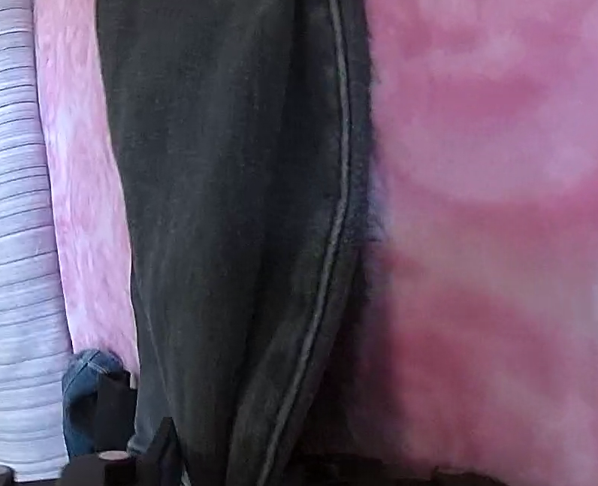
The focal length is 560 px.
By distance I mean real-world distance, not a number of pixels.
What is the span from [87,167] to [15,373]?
28.4cm

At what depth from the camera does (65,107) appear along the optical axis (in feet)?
1.487

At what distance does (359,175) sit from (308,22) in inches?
1.37

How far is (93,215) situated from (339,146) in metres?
0.327

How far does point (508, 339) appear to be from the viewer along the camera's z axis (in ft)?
0.281

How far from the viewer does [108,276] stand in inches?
14.91

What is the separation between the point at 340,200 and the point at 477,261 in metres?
0.033

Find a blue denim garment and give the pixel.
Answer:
[89, 387]

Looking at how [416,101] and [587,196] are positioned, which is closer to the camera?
[587,196]

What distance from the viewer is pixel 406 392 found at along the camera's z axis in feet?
0.363

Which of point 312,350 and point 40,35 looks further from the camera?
point 40,35

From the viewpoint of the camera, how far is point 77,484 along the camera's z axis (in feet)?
0.270

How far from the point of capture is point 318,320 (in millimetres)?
114

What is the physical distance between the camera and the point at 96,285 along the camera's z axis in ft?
1.401

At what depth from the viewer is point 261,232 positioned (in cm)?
12.0

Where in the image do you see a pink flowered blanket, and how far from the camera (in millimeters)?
(577,192), 71 millimeters

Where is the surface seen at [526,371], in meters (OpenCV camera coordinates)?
(0.037, 0.020, 0.083)

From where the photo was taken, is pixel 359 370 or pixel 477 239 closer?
pixel 477 239

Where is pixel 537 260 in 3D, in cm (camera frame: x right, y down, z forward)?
(3.6, 0.2, 7.9)
